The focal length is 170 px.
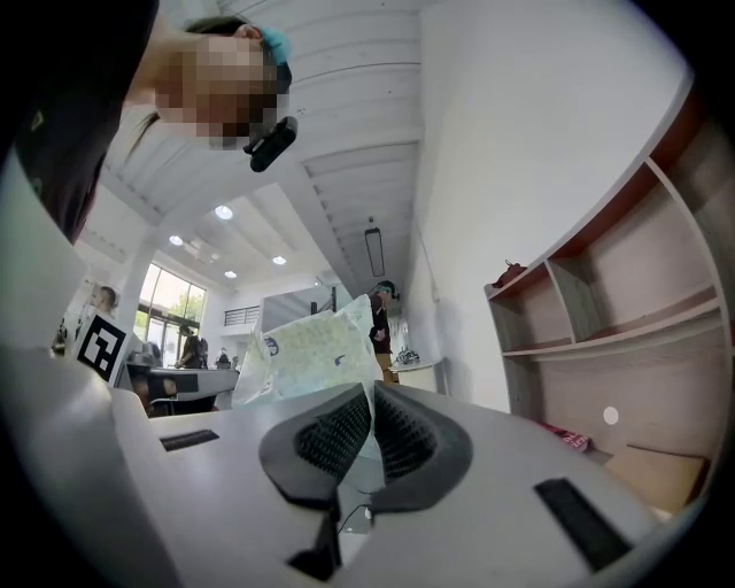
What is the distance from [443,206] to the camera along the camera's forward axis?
122.2 centimetres

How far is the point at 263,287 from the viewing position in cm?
431.9

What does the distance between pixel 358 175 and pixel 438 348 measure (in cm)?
225.4

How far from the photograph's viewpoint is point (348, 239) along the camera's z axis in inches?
111.04

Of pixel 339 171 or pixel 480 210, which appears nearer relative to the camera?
pixel 480 210

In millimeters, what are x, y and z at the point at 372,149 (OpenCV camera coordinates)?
(41, -1504, 1473)

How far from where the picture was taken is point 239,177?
1.311m

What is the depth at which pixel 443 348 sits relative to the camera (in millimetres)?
1775

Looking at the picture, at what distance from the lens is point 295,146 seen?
1.215 metres

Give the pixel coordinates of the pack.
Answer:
(308, 350)

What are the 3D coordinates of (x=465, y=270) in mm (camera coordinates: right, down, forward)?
(660, -175, 1085)

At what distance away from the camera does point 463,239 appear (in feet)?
3.374

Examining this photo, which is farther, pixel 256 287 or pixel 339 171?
pixel 256 287

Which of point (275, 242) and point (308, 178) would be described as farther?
point (275, 242)

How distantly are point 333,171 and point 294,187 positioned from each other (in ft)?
1.532

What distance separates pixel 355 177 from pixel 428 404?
2231mm

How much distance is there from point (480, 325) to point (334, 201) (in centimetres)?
212.8

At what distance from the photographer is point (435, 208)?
1410 mm
